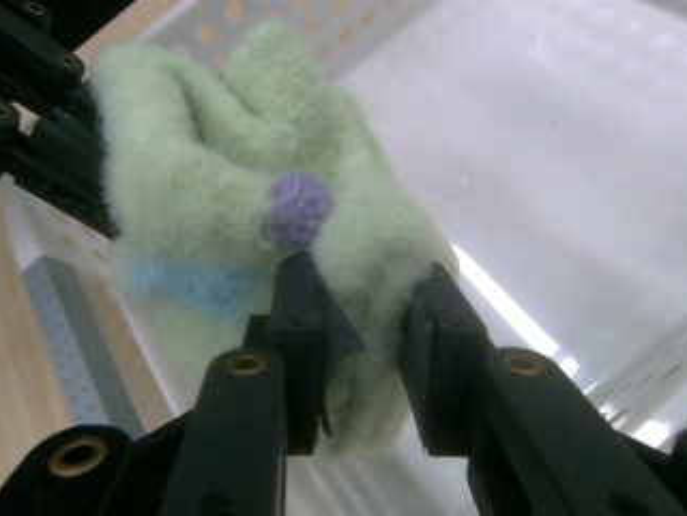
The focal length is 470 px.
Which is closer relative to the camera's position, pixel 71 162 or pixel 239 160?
pixel 239 160

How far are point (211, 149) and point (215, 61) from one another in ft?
0.47

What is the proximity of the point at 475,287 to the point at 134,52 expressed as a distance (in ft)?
0.49

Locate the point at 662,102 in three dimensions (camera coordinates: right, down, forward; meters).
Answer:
(0.134, -0.066, 0.205)

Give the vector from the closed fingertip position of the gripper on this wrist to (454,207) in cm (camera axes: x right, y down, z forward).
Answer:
(4.7, -2.9, 9.8)

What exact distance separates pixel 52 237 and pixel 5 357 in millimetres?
126

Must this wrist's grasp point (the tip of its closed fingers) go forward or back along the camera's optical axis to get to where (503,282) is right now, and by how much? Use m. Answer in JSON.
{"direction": "forward", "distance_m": 0.079}

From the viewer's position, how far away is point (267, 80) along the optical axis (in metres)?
0.09

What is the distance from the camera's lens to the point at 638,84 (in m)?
0.21

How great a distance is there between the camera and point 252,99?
9.2cm

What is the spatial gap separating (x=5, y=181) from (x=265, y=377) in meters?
0.17

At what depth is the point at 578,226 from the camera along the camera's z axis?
0.19m

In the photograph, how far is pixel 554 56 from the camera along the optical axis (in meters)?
0.23

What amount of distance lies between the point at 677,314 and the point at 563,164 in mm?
73

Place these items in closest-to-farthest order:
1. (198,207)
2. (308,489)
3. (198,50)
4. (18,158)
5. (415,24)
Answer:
1. (198,207)
2. (18,158)
3. (308,489)
4. (198,50)
5. (415,24)

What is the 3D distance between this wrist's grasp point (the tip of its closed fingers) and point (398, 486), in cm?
9.8

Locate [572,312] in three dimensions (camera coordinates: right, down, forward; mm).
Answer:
(86, 21, 181)

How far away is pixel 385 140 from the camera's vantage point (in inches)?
9.24

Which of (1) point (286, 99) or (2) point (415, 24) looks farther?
(2) point (415, 24)

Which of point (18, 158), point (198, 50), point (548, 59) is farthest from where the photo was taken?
point (548, 59)

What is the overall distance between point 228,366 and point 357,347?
0.03m

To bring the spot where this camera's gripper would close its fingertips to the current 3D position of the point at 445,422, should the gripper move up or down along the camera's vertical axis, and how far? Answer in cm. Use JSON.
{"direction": "down", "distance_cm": 2.0}

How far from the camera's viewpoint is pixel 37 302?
145 mm

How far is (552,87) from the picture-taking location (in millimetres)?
222

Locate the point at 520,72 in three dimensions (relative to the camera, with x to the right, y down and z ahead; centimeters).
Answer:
(8.5, -8.9, 22.9)

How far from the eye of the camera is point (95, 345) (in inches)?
5.55

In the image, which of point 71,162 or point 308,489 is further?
point 308,489
